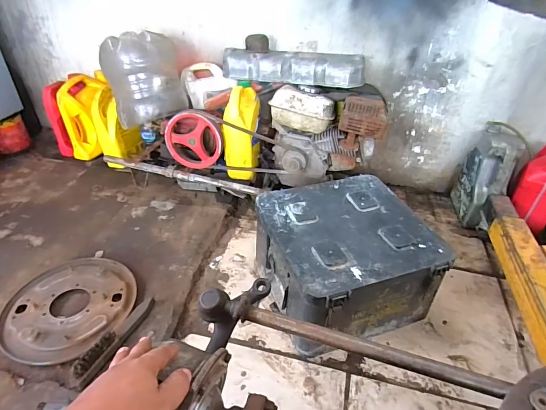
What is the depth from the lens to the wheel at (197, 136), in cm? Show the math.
Edges: (164, 139), (223, 139)
Real size parallel to the image plane ≈ 18.7 cm
Size in pixels = 223 - 164 = 59 px
Focal length ≈ 350 px
Distance from the camera = focal length * real size / size in pixels = 350 * 18.7 / 59 = 110.9 cm
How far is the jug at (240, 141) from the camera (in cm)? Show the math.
Edges: (241, 86), (240, 180)
Real size parallel to the image plane ≈ 31.8 cm
Size in pixels = sqrt((241 - 240)^2 + (180 - 86)^2) = 94 px
Distance from the camera = focal length * real size / size in pixels = 350 * 31.8 / 94 = 118.4 cm
